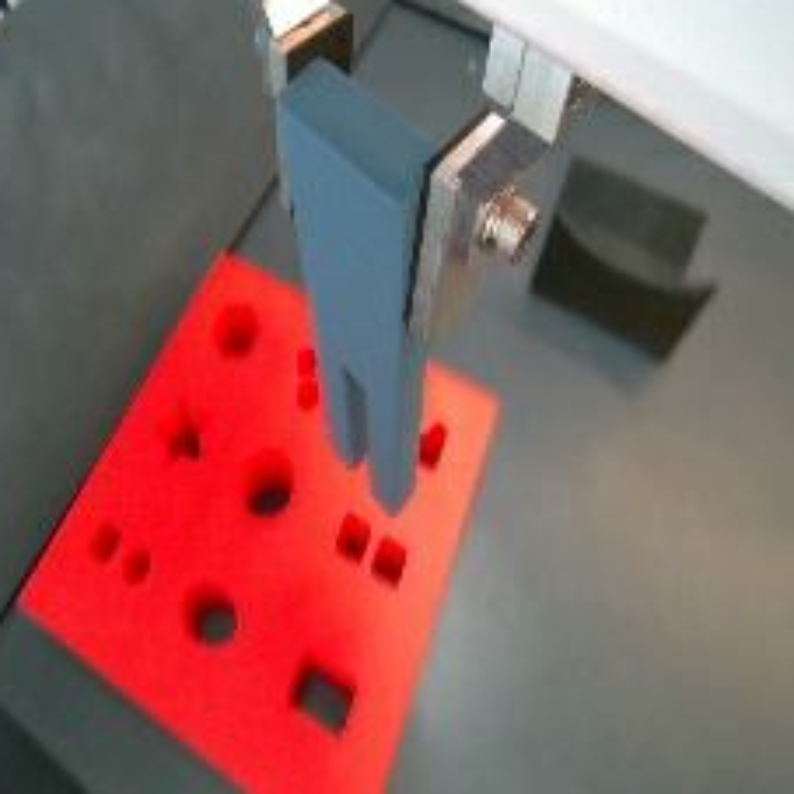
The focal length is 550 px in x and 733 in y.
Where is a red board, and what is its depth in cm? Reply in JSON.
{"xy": [222, 564], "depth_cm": 33.5}
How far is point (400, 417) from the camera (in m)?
0.17
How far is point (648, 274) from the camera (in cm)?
47.7
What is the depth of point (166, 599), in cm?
32.7
